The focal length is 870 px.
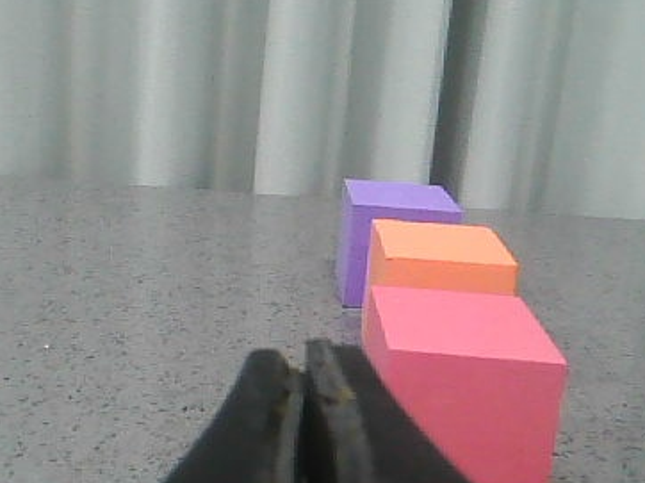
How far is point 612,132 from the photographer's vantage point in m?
0.749

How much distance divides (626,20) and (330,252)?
1.101 feet

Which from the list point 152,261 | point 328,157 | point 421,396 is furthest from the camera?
point 328,157

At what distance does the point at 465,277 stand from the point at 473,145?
0.366m

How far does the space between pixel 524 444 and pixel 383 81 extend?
463mm

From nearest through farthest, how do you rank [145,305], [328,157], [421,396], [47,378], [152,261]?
[421,396] < [47,378] < [145,305] < [152,261] < [328,157]

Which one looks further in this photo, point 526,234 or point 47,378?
point 526,234

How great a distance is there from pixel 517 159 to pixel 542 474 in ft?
1.572

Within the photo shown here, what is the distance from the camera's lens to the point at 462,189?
0.752m

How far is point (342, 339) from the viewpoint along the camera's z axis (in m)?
0.448

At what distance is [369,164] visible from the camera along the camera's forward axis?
744mm

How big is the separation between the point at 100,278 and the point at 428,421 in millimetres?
261

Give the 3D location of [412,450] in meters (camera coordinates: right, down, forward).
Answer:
(0.009, 0.021, 0.090)

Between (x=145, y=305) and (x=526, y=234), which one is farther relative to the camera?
(x=526, y=234)

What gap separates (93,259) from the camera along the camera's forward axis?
0.528m

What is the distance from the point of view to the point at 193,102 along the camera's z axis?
2.340 feet

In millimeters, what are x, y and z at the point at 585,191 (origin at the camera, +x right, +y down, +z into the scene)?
(229, -44, 769)

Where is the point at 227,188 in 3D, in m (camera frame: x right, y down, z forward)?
(-0.083, -0.047, 0.756)

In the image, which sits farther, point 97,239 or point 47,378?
point 97,239

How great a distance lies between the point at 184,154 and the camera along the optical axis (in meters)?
0.723

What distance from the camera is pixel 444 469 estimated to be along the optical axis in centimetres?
8.6

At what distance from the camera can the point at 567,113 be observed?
75.7 centimetres

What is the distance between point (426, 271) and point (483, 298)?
4.7cm
